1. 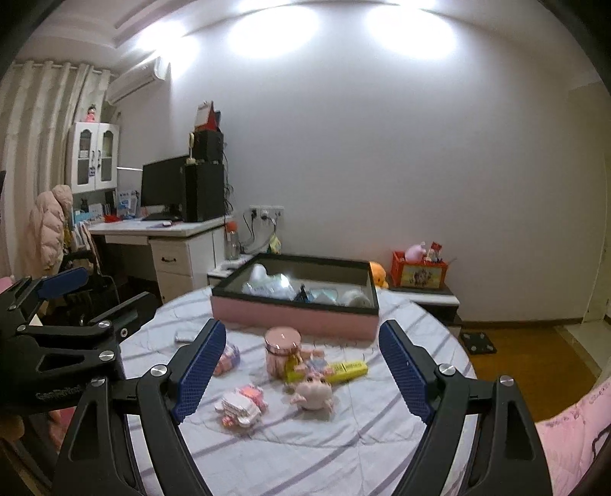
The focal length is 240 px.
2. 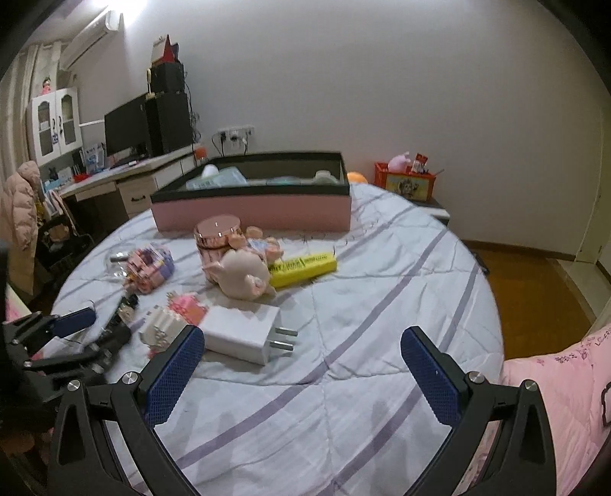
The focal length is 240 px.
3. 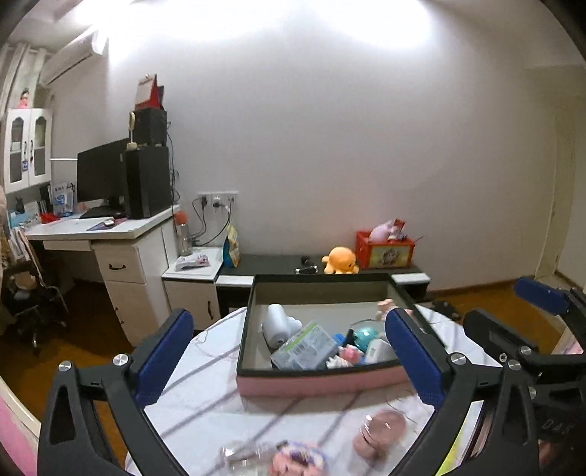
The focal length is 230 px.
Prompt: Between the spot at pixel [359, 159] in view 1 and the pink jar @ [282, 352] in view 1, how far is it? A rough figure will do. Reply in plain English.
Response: Close to 4 feet.

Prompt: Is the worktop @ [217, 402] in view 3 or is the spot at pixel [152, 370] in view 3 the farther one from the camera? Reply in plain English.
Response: The worktop @ [217, 402] in view 3 is further away.

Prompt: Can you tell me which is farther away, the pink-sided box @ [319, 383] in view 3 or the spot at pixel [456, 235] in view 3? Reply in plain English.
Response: I'd go with the spot at pixel [456, 235] in view 3.

